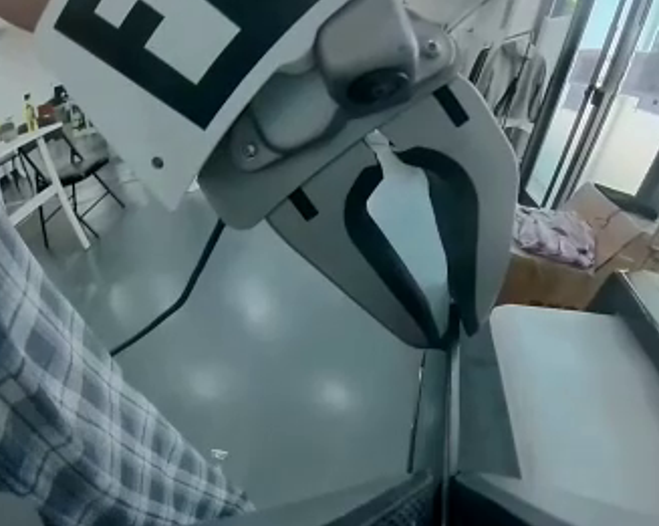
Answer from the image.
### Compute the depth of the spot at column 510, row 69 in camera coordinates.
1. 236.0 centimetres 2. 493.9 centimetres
1.

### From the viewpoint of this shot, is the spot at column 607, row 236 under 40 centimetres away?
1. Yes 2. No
2.

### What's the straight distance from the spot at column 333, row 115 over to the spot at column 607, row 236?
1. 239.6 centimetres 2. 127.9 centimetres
2.

